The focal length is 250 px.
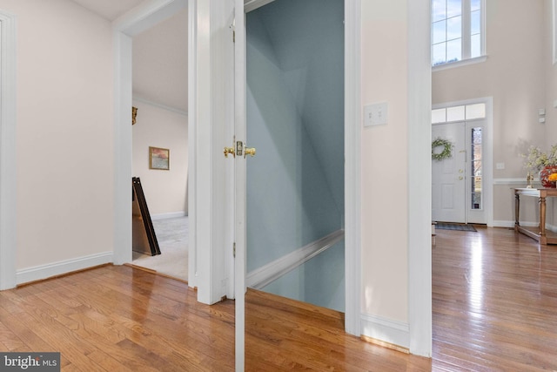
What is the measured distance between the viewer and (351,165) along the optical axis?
136 cm

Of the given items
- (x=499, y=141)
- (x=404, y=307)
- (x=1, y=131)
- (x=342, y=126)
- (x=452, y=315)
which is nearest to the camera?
(x=404, y=307)

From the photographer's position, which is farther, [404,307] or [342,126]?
[342,126]

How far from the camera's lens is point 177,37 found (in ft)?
10.6

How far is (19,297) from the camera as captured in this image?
183 cm

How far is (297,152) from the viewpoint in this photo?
3129 millimetres

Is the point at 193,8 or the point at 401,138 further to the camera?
the point at 193,8

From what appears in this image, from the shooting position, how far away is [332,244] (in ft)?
12.3

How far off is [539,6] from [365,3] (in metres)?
5.11

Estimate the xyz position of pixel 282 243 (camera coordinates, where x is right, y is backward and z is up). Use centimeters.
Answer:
(4, -274, -62)

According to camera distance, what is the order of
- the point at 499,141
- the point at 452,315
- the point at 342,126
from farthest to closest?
1. the point at 499,141
2. the point at 342,126
3. the point at 452,315

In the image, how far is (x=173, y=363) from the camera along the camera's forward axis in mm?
1152

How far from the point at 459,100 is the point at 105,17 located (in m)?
5.58

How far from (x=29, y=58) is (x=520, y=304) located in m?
4.15

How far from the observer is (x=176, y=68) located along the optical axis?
4090 mm

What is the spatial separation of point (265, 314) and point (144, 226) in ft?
6.98

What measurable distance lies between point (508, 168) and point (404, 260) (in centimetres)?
463

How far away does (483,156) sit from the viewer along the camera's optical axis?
15.1 ft

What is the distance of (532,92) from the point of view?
4.17m

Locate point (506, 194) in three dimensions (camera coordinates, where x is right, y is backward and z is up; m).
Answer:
(3.97, -4.41, -0.15)

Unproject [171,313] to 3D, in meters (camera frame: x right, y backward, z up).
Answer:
(-0.68, -1.62, -0.81)

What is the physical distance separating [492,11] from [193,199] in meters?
5.94

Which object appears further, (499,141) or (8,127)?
(499,141)
